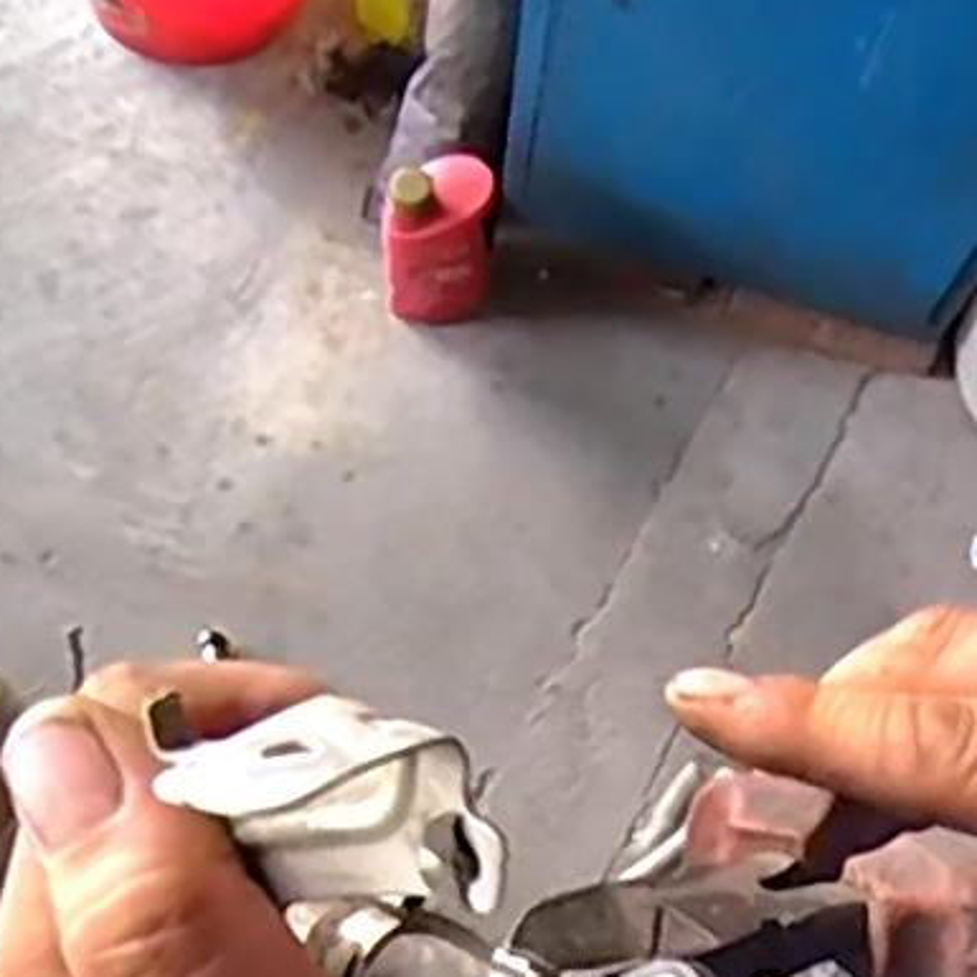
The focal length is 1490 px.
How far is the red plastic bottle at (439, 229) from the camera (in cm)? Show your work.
Opposite edges: (444, 154), (430, 325)
True size ≈ 16.7 cm
Apparent size = √((444 − 430)² + (325 − 154)²) = 172 px
Depth = focal length × true size ÷ apparent size = 1490 × 16.7 ÷ 172 = 144.7 cm
